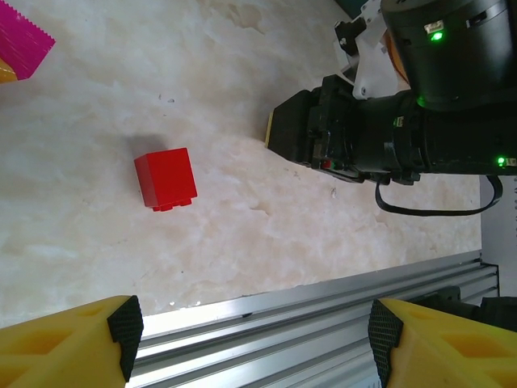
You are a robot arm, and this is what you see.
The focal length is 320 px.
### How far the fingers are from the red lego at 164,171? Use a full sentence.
Right now, the red lego at 164,171 is 15.9 cm from the gripper tips.

